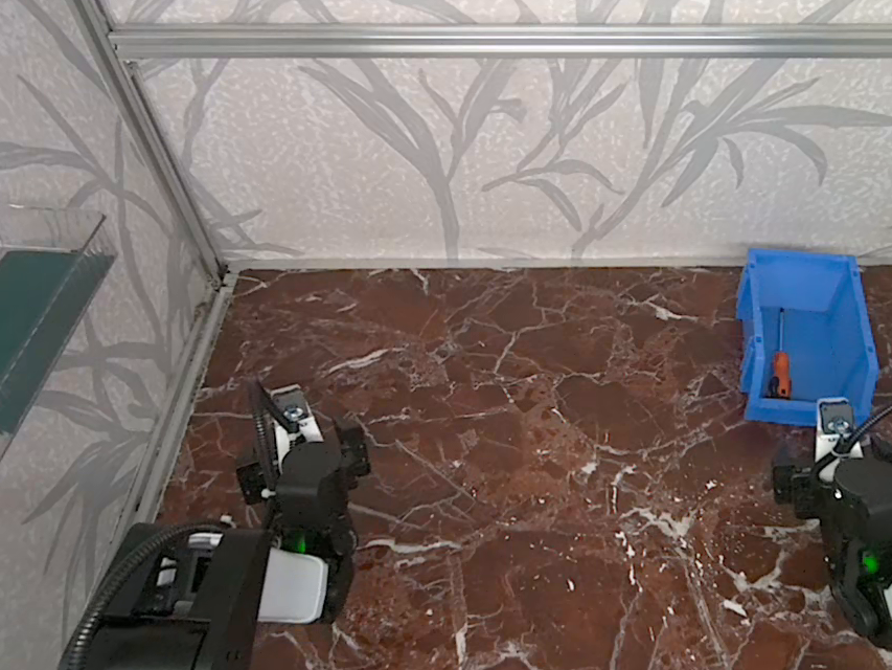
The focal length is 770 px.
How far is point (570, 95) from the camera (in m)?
1.053
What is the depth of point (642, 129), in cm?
109.5
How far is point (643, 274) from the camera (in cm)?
122.8
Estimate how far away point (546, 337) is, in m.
1.153
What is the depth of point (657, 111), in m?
1.071
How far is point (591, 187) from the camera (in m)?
1.170
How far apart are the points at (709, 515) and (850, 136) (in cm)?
58.0
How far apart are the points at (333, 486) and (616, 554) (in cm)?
36.8
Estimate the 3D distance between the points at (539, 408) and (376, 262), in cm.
40.0
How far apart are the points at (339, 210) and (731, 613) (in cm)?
80.4
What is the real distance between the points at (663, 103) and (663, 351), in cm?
35.1
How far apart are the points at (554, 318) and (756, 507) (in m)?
0.403
